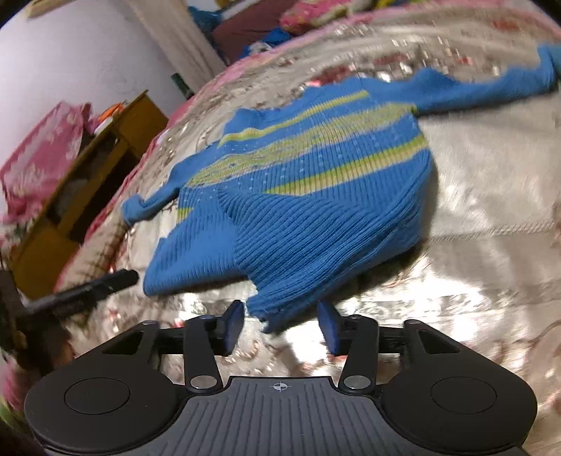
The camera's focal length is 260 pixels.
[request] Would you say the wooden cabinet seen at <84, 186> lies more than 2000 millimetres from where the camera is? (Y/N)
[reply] N
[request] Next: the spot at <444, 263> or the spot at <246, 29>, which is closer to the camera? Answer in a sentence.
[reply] The spot at <444, 263> is closer to the camera.
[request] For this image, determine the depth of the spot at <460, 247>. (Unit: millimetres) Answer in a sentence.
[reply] The camera is 157 millimetres from the spot at <460, 247>.
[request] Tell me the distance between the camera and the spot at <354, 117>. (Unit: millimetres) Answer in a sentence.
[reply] That's 288 millimetres.
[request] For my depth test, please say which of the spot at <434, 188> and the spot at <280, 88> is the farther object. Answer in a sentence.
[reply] That would be the spot at <280, 88>.
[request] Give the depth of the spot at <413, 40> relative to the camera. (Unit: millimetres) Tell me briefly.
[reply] About 393 millimetres.
